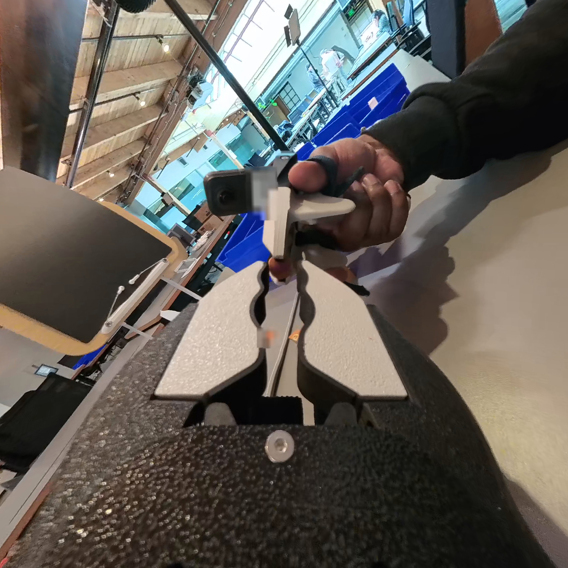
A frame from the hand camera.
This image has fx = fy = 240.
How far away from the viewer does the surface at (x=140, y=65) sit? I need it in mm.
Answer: 4365 mm from the camera.
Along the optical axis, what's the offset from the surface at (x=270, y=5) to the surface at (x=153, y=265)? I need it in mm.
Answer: Close to -4128 mm.
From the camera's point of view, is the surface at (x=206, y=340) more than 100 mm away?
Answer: No
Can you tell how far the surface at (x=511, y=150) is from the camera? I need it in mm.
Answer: 237 mm from the camera.
